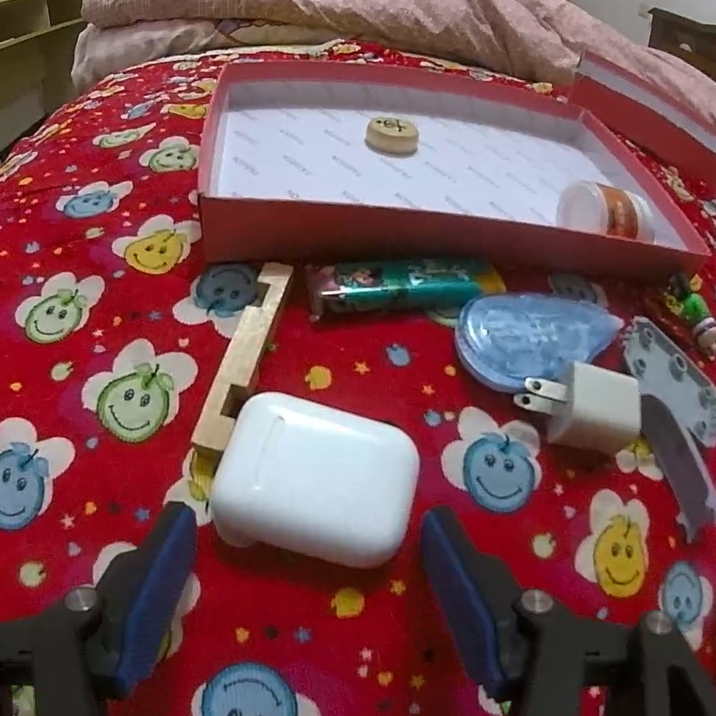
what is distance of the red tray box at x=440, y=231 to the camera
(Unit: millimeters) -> That's 160 mm.
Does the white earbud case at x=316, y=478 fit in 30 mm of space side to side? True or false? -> false
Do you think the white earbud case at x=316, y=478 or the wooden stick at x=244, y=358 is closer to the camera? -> the white earbud case
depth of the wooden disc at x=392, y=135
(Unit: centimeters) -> Depth: 21.7 cm.
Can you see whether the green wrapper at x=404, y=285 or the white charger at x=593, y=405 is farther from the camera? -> I'd go with the green wrapper.
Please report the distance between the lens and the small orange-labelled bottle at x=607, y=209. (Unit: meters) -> 0.159 m, roughly.
